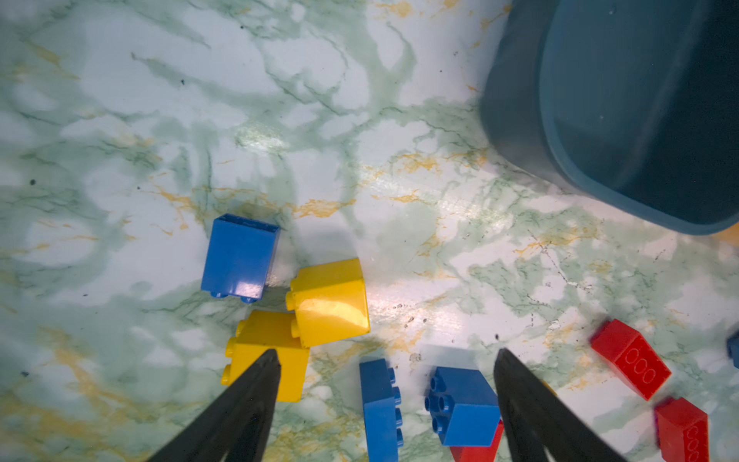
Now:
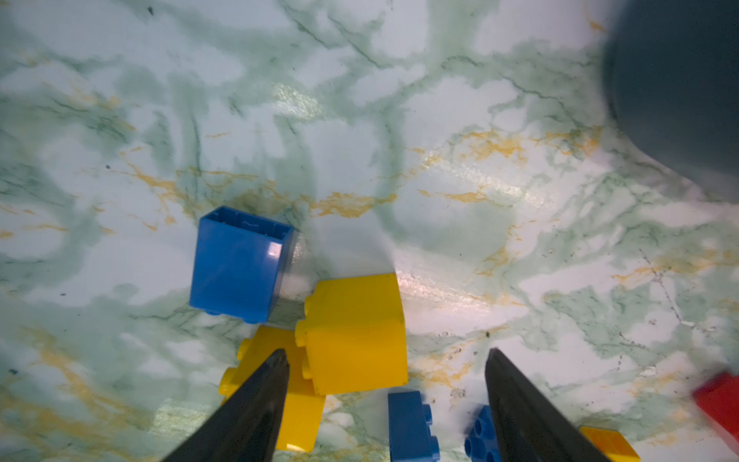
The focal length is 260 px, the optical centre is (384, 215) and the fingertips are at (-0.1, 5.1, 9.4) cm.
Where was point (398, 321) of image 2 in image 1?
[362, 293]
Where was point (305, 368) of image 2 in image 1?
[293, 328]
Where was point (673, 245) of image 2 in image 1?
[549, 225]
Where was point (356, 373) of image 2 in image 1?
[332, 327]
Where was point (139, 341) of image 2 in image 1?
[148, 333]
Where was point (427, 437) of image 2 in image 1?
[391, 390]
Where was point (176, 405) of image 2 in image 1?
[175, 394]
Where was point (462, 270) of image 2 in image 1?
[407, 253]
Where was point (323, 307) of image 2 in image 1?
[305, 282]
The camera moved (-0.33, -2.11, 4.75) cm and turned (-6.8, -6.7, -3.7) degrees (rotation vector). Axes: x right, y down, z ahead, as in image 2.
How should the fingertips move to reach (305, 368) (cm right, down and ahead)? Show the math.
Same point in image 1: (293, 328)
Lens distortion: small
Without the rotation = (293, 328) rotated by (6.8, 6.7, 3.7) degrees = (323, 285)
Shift in y = 285 − 368 = -83 px
Pixels from centre = 285 − 215 = 70 px
Depth = (focal length × move down − pixels from centre × move ahead) ÷ shift = (260 × (-2.11) − 70 × 4.75) ÷ (-83) = (-548.6 − 332.5) ÷ (-83) = -881.1 ÷ (-83) = 10.6 cm
Right of the camera ≈ -3.3 cm
Down from the camera ≈ 5.9 cm
Offset = (right, down, depth) − fingertips = (-3.3, 5.9, 10.6) − (-0.1, 5.1, 9.4) = (-3.2, 0.8, 1.2) cm
Is that point where the fingertips would close? maybe
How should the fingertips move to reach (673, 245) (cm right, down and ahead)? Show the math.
Same point in image 1: (549, 225)
Lens distortion: small
Without the rotation = (549, 225) rotated by (6.8, 6.7, 3.7) degrees = (595, 206)
Shift in x = 595 − 673 = -78 px
Pixels from centre = 595 − 384 = 211 px
Depth = (focal length × move right − pixels from centre × move ahead) ÷ shift = (260 × (-0.33) − 211 × 4.75) ÷ (-78) = (-85.8 − 1002.25) ÷ (-78) = -1088.05 ÷ (-78) = 13.9 cm
Right of the camera = (x − centre x) × depth ÷ focal length = (673 − 384) × 13.9 ÷ 260 = 15.5 cm
Down from the camera = (y − centre y) × depth ÷ focal length = (245 − 215) × 13.9 ÷ 260 = 1.6 cm
Offset = (right, down, depth) − fingertips = (15.5, 1.6, 13.9) − (-0.1, 5.1, 9.4) = (15.6, -3.5, 4.5) cm
Is that point where the fingertips would close? no
